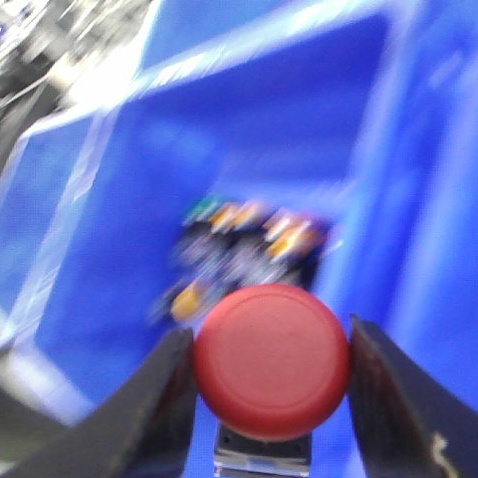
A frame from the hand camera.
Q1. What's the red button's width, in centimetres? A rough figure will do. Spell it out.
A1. Three centimetres.

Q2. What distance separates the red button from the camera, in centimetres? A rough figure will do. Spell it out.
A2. Ten centimetres.

